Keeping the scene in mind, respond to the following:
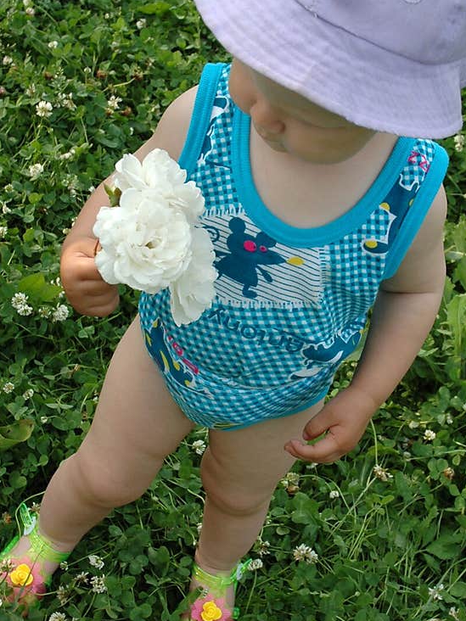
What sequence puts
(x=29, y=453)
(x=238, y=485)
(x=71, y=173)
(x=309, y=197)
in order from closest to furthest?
1. (x=309, y=197)
2. (x=238, y=485)
3. (x=29, y=453)
4. (x=71, y=173)

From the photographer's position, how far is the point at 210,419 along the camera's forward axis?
86.3 inches

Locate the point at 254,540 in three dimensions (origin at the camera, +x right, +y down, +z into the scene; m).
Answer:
(0.05, 0.56, 2.67)

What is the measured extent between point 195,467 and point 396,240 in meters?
1.20

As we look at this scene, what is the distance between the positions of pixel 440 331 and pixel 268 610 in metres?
1.04

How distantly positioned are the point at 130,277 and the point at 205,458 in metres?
0.87

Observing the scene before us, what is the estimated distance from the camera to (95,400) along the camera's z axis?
9.75 ft

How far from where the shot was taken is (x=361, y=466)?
10.2 ft

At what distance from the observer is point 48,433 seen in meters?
2.90

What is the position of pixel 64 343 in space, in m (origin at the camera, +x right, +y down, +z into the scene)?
(-0.47, 0.09, 3.05)

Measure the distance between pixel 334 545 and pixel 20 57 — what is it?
1.88m

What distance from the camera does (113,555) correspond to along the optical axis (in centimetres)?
278

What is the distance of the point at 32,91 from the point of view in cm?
344

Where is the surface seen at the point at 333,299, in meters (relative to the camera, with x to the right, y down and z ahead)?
(0.19, -0.02, 2.06)

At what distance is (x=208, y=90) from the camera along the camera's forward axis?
2.01 metres

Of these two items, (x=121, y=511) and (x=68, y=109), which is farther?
(x=68, y=109)

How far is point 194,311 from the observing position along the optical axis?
1832mm

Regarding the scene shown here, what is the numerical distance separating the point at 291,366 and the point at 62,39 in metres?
1.97

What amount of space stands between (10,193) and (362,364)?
146cm

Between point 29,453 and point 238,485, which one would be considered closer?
point 238,485

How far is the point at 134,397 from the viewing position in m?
2.28

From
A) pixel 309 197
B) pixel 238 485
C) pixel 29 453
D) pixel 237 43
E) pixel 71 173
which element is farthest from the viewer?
pixel 71 173
